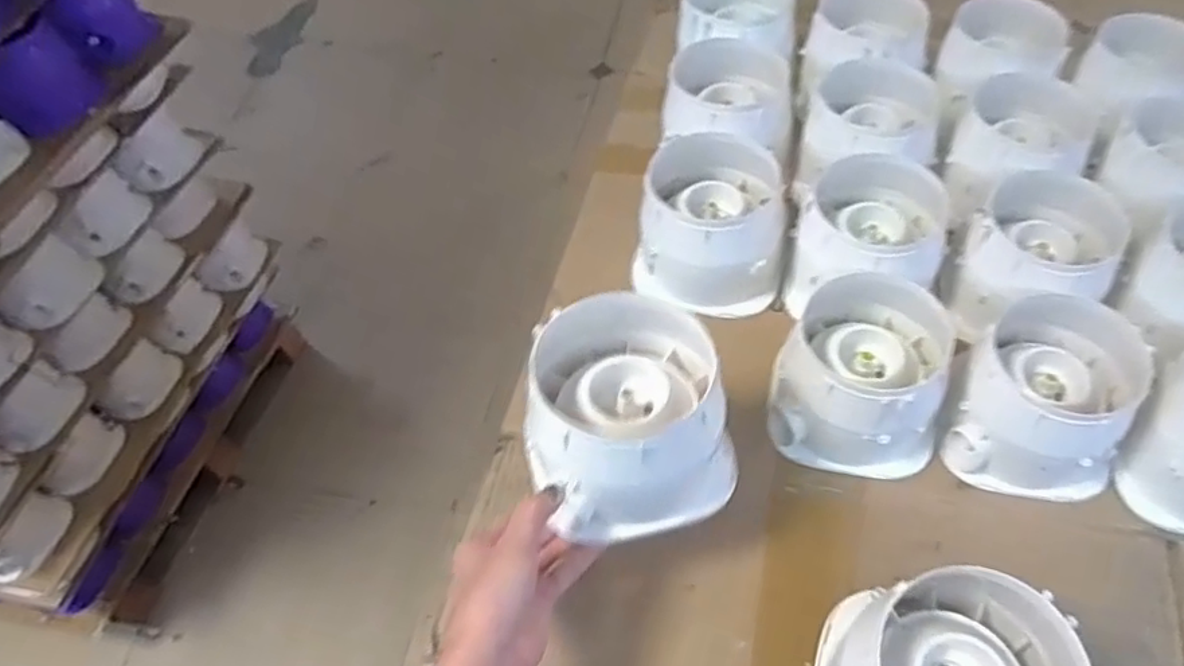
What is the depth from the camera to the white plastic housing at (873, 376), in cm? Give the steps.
Edges: (865, 272), (865, 478)
Physical span across the line of sight ≈ 16.1 cm
Apparent span = 478 - 272 = 206 px
Focal length ≈ 750 px
Depth = focal length · physical span / apparent span = 750 · 16.1 / 206 = 58.6 cm
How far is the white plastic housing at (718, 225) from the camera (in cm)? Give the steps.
Edges: (708, 132), (708, 316)
Physical span across the line of sight ≈ 16.5 cm
Apparent span = 316 - 132 = 184 px
Depth = focal length · physical span / apparent span = 750 · 16.5 / 184 = 67.3 cm
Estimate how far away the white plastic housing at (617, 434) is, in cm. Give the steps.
Edges: (629, 291), (629, 540)
Physical span across the line of sight ≈ 16.4 cm
Apparent span = 540 - 291 = 249 px
Depth = focal length · physical span / apparent span = 750 · 16.4 / 249 = 49.4 cm
